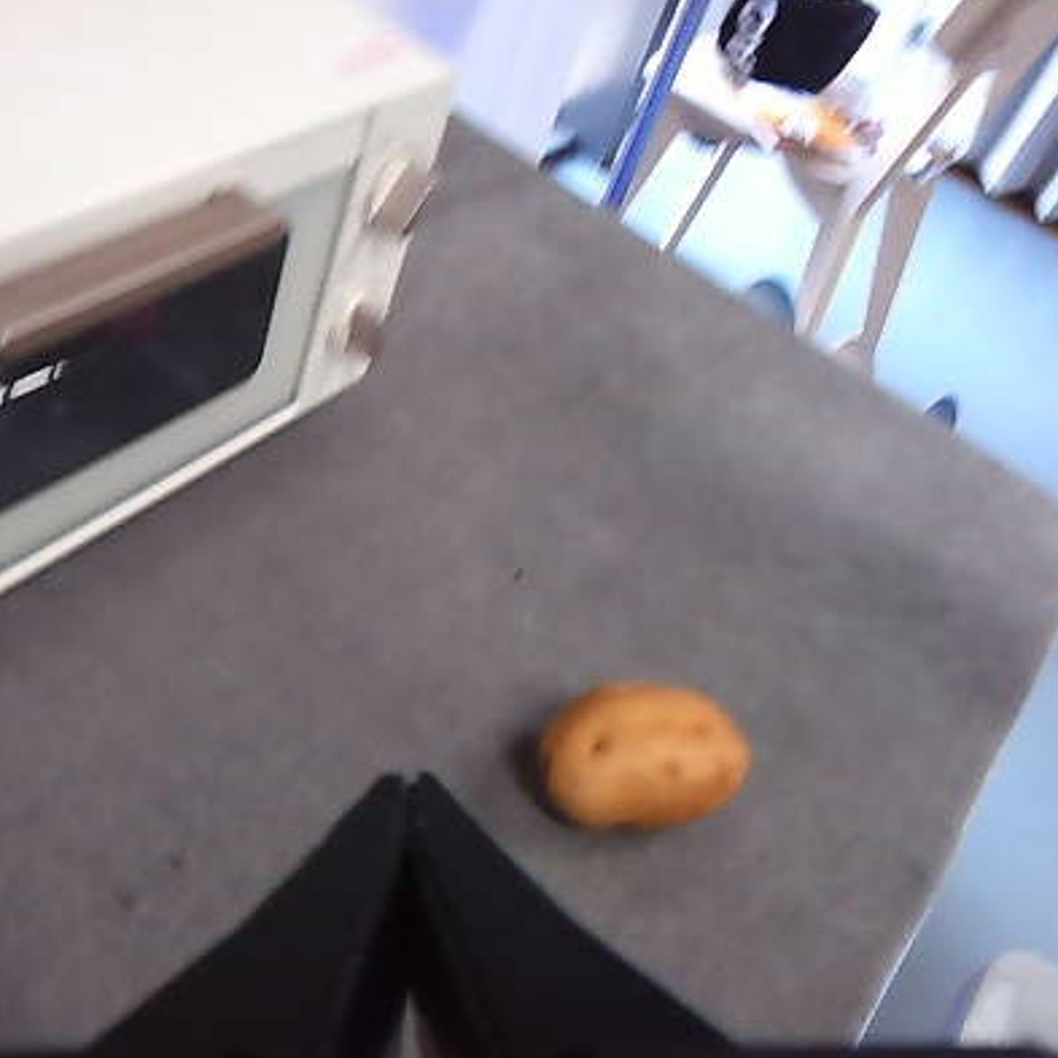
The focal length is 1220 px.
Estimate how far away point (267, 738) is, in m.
0.534
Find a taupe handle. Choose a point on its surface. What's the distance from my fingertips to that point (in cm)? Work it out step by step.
Where the fingertips would meet: pixel (415, 863), depth ≈ 12.3 cm
Taupe handle: pixel (17, 313), depth ≈ 38.5 cm
Ahead = object depth - fingertip depth = 38.5 - 12.3 = 26.2 cm
Right of the fingertips ≈ -12.3 cm
Down from the fingertips ≈ -11.0 cm
Straight-line distance = √(ahead² + right² + down²) = √(26.2² + (-12.3)² + (-11.0)²) = 31.0 cm
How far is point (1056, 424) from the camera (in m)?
2.415
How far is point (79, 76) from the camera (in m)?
0.462
